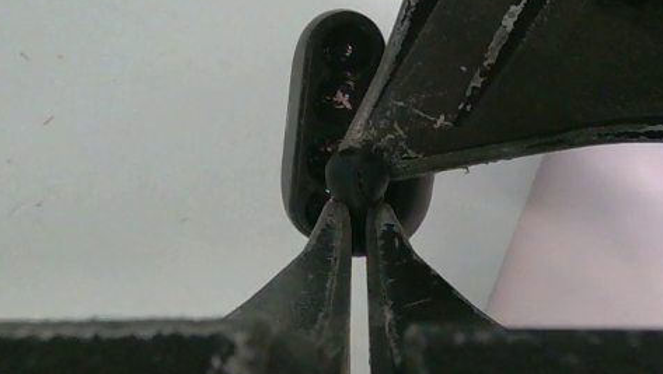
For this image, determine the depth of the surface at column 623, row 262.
54 cm

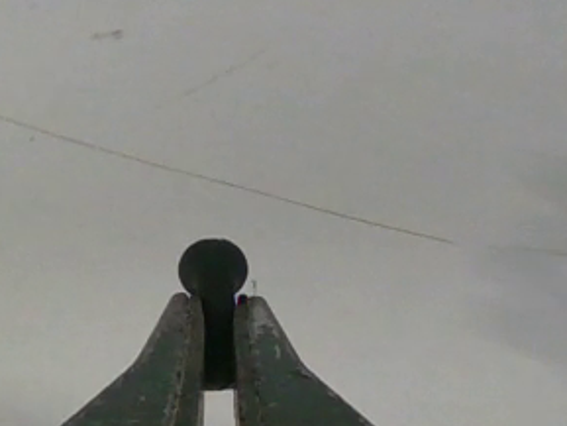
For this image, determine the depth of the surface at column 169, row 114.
21 cm

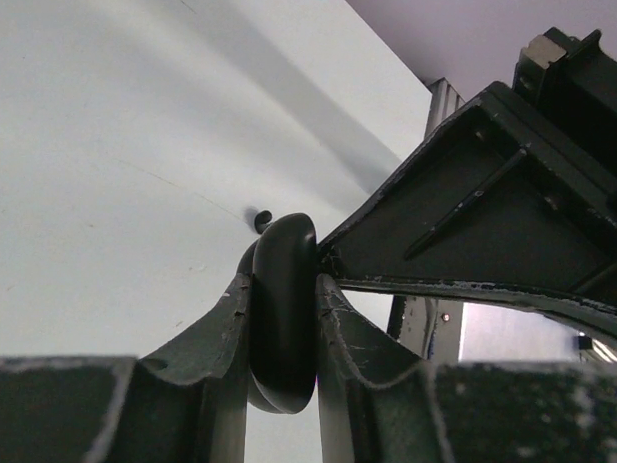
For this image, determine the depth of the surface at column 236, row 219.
43 cm

